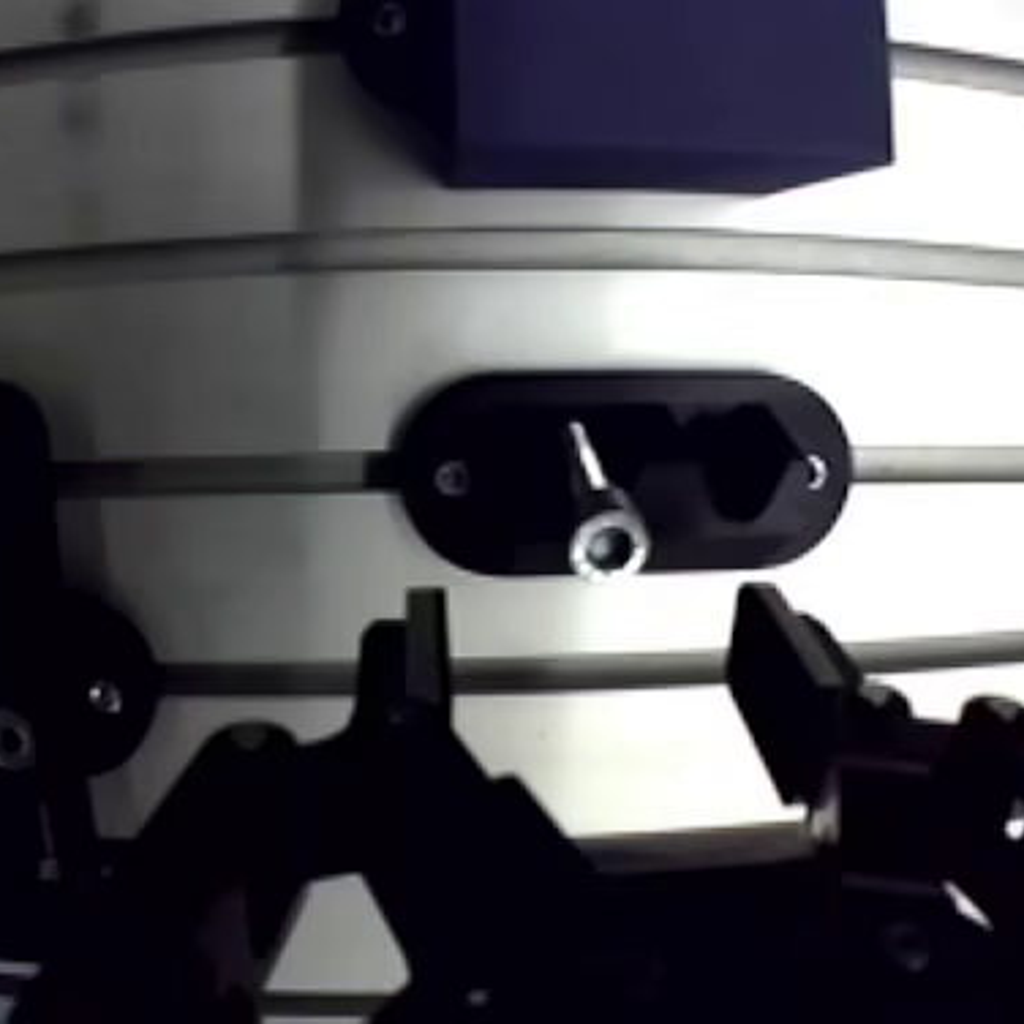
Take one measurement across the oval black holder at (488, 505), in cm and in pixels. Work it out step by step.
True size ≈ 11.2 cm
Opposite edges: (374, 473), (853, 473)
Apparent size = 853 − 374 = 479 px
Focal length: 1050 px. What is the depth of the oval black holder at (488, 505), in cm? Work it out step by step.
Depth = focal length × true size ÷ apparent size = 1050 × 11.2 ÷ 479 = 24.6 cm
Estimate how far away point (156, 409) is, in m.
0.235
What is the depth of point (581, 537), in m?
0.185
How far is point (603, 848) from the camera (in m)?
0.260
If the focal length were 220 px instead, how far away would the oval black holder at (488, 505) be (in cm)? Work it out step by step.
Depth = focal length × true size ÷ apparent size = 220 × 11.2 ÷ 479 = 5.1 cm
